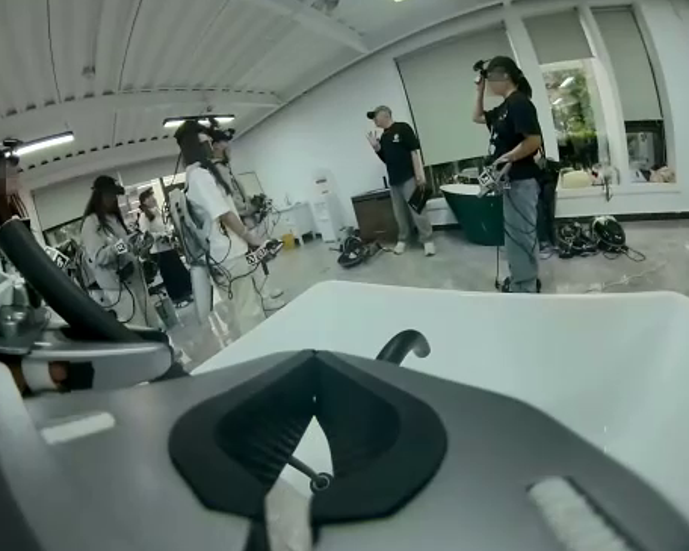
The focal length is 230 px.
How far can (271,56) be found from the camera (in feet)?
5.990

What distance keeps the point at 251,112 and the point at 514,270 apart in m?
4.409

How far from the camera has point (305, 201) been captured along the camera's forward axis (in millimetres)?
3789

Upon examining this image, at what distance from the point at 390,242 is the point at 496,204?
130.8 centimetres

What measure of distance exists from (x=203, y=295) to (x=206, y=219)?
1.412ft

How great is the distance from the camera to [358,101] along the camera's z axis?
8.455 ft

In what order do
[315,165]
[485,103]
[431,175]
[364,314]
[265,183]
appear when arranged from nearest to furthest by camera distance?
[364,314] → [485,103] → [431,175] → [315,165] → [265,183]

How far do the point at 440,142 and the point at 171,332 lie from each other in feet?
12.391

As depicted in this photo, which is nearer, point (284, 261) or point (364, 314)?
point (364, 314)

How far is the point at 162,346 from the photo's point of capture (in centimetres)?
13.2

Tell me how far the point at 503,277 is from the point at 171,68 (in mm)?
3680

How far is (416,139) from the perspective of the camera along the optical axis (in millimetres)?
1948

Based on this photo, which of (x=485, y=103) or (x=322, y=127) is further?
(x=322, y=127)

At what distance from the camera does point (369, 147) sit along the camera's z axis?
283.8 centimetres

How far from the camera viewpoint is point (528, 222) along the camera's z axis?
1.068 metres

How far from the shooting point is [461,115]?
2.175m

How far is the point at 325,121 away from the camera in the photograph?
2918mm

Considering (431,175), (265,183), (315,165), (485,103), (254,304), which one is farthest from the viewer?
(265,183)

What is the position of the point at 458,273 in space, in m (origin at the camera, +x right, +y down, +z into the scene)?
(0.969, 0.006, 1.865)

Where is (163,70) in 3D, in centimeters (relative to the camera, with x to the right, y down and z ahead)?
(-182.0, -204.0, 129.7)

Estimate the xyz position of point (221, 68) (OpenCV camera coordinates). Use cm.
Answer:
(-138.3, -234.3, 171.5)

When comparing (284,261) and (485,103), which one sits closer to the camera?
(485,103)

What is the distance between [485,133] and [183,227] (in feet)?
10.228
